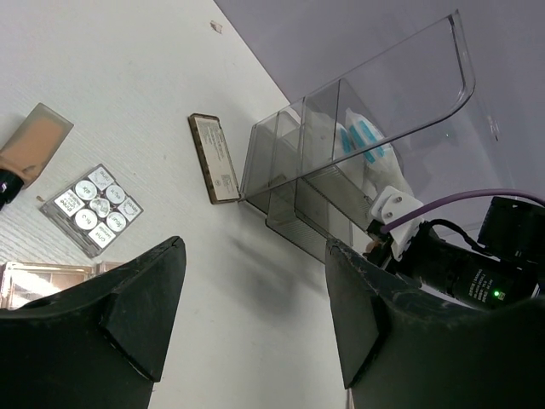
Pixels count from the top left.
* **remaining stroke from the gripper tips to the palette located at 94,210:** 11.6 cm
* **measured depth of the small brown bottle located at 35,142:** 27.6 cm
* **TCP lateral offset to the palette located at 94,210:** left: 16.0 cm
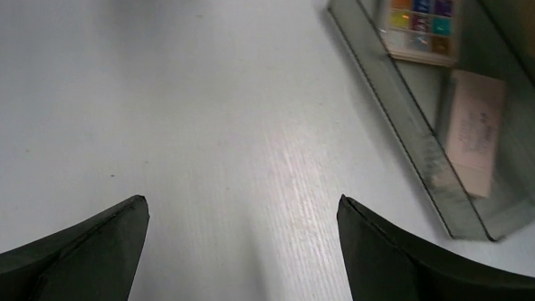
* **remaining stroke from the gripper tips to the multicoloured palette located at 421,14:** 22.7 cm
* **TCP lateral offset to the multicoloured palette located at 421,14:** right: 15.4 cm
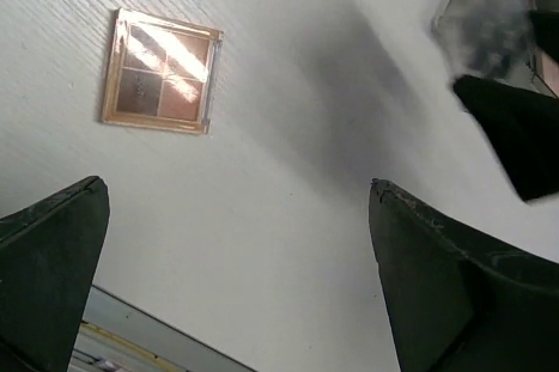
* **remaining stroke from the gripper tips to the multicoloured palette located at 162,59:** 13.8 cm
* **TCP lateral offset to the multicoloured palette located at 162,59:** left: 5.2 cm
